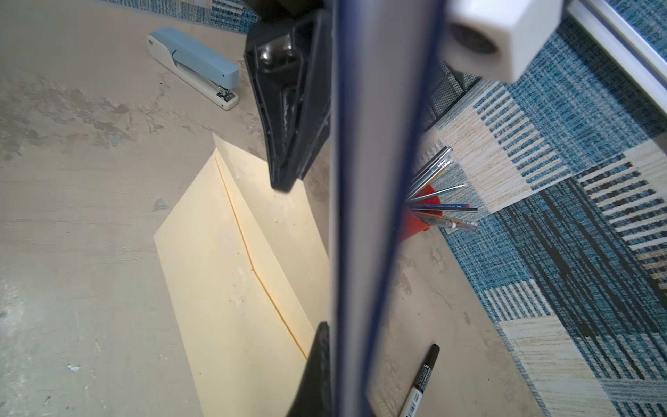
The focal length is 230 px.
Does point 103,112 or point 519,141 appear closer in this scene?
point 103,112

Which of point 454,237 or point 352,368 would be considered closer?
point 352,368

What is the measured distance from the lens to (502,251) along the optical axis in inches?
20.50

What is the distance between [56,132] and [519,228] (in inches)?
30.67

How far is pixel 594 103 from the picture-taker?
380 millimetres

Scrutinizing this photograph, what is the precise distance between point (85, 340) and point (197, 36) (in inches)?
20.14

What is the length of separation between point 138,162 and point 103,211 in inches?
3.02

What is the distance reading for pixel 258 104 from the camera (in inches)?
5.95

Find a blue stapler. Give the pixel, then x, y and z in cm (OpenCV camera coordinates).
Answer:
(195, 68), at (-22.8, -21.8, 39.6)

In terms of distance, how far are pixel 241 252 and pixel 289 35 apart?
0.130m

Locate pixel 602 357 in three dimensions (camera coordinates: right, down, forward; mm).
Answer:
(494, 255, 423)

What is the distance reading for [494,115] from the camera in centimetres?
49.0

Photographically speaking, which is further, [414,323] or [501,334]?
[501,334]

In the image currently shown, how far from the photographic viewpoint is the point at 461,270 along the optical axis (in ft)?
1.839

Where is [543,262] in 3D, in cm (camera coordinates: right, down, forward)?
(42.7, 10.4, 46.6)

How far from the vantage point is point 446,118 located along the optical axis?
1.842 ft

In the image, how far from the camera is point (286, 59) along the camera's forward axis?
0.131 meters

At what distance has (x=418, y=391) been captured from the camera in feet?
1.183
